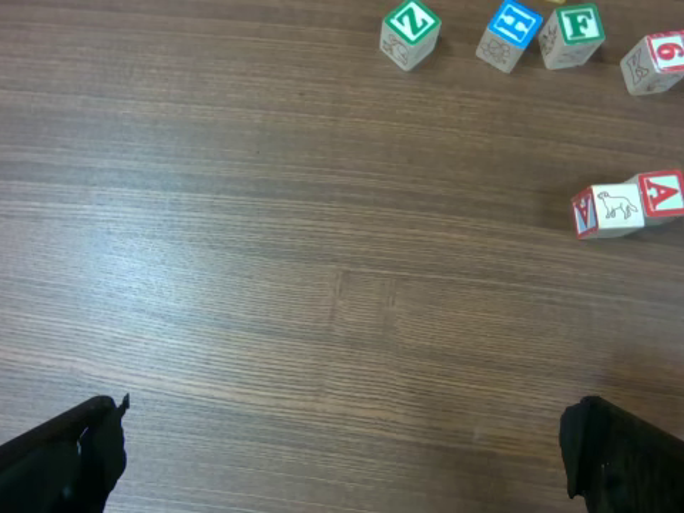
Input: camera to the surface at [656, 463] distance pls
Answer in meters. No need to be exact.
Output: 0.07 m
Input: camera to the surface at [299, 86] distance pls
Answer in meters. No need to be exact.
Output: 0.34 m
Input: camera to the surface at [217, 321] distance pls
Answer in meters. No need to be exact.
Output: 0.31 m
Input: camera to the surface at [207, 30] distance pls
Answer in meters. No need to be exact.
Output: 0.35 m
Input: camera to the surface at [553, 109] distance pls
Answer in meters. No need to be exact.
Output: 0.33 m
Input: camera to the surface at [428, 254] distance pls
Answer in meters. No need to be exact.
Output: 0.31 m
